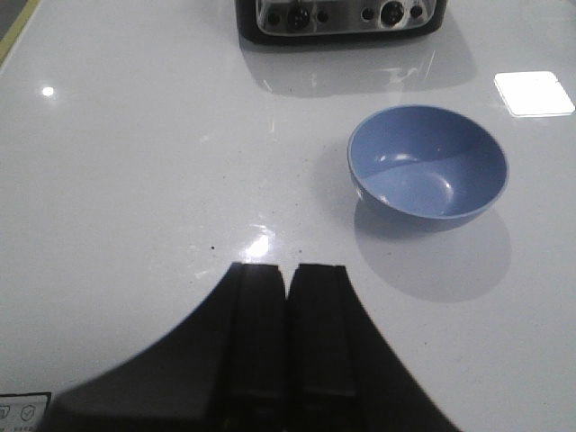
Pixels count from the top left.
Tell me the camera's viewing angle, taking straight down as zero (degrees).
36°
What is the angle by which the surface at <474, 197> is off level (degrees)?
62°
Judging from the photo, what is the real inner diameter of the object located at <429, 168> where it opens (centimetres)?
13 cm
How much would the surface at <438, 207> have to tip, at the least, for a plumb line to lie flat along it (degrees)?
85°
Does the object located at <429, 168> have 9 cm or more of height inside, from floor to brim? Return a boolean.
False
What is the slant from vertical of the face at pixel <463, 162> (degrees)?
32°
